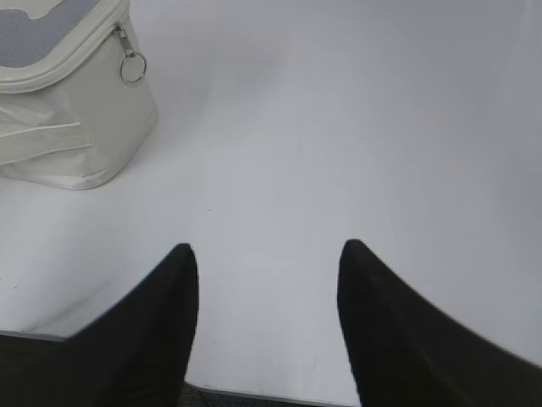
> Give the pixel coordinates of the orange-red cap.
not in the image
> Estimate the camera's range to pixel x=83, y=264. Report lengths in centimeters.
35.5
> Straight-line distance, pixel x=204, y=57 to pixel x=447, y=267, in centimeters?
36.7
